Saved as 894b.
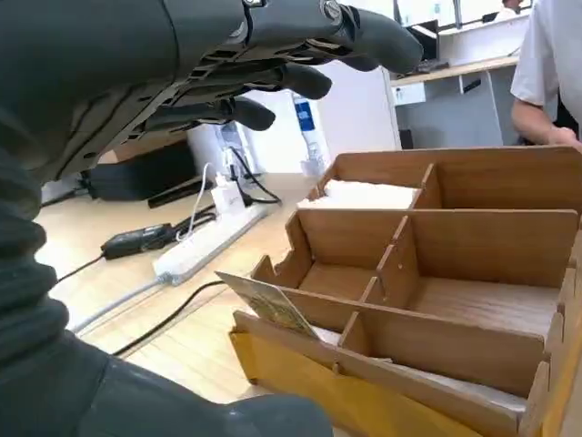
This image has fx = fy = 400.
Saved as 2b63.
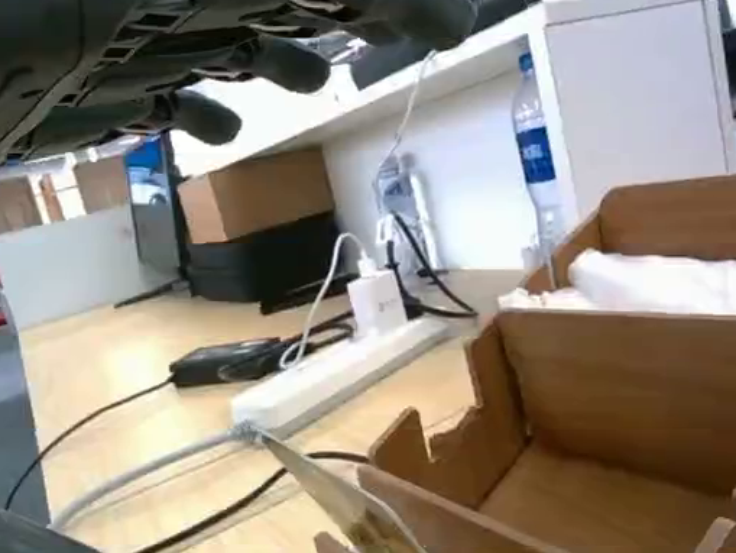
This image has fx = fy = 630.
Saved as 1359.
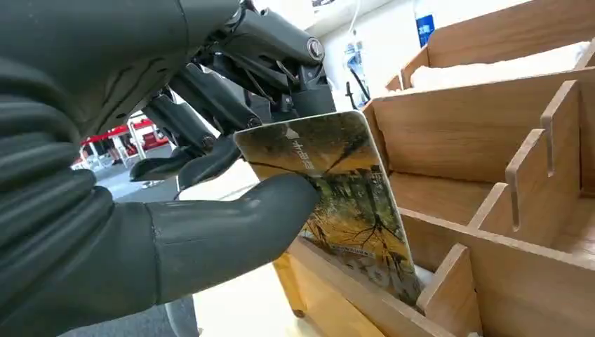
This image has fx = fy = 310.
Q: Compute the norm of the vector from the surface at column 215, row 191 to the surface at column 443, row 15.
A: 44.9cm
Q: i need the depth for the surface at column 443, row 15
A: 45.4cm
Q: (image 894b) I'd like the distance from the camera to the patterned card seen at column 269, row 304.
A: 23.3cm
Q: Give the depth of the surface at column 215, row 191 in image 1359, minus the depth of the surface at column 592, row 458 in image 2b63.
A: 29.1cm
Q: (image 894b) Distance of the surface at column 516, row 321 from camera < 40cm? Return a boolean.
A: true
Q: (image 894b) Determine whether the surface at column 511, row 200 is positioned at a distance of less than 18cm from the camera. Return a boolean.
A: false
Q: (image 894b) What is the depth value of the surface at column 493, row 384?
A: 19.1cm
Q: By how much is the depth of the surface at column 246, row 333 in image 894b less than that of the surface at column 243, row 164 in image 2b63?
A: 89.7cm
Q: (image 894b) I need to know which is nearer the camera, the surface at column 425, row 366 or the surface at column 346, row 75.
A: the surface at column 425, row 366
